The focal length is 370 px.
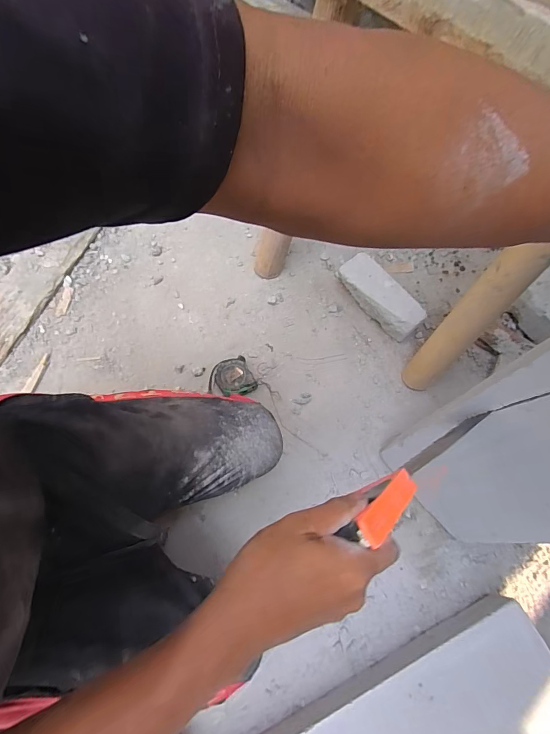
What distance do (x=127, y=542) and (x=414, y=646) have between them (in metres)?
0.475

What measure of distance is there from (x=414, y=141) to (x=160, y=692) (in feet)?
1.029

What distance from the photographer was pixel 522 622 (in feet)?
1.864

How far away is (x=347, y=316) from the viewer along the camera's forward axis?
858 mm

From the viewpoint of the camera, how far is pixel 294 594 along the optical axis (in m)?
0.246

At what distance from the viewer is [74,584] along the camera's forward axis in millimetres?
428

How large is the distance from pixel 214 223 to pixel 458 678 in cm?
97.1

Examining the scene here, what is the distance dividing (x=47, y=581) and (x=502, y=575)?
2.369ft

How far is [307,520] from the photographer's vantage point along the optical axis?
274 millimetres

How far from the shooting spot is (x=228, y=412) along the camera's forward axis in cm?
56.4

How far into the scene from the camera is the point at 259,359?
0.807 metres

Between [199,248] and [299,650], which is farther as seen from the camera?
[199,248]

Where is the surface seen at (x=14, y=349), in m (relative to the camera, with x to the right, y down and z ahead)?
(-0.549, -0.037, 0.789)

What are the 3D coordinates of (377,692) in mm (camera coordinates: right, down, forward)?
(148, 469, 539)

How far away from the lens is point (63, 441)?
17.51 inches

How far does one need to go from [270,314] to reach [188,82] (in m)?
0.731

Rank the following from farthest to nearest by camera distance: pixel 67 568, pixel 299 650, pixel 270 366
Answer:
pixel 270 366
pixel 299 650
pixel 67 568

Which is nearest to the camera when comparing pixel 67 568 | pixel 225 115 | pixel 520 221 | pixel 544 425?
pixel 225 115

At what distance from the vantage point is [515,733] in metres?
0.518

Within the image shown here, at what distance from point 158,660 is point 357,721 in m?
0.470

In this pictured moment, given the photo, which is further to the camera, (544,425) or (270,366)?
(270,366)

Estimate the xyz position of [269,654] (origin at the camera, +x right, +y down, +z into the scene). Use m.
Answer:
(-0.009, 0.483, 0.631)

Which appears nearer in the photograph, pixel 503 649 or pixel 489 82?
pixel 489 82
